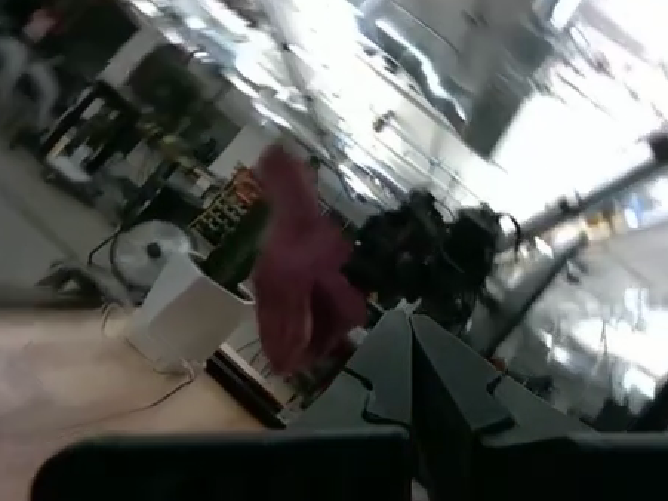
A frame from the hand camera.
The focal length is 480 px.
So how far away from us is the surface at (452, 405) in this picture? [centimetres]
Around 6.9 cm
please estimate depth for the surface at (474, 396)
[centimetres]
Around 6.7 cm
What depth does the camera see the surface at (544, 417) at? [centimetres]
Around 6.0 cm
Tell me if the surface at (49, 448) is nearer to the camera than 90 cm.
Yes
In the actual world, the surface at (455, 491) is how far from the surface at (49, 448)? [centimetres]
Around 41.9 cm
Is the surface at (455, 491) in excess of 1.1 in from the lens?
Yes
